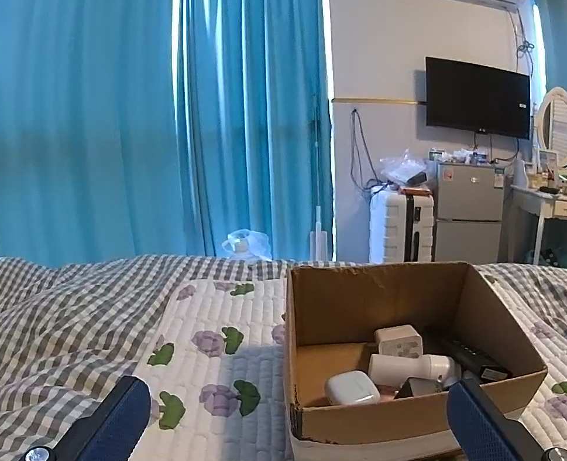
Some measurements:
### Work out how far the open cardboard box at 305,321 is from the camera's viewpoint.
39.5 cm

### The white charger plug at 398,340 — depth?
35.1 cm

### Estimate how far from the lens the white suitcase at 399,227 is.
171.8 cm

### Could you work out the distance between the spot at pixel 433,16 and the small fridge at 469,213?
124.7 cm

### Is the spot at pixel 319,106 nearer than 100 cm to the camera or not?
nope

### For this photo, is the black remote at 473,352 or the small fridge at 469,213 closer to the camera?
the black remote

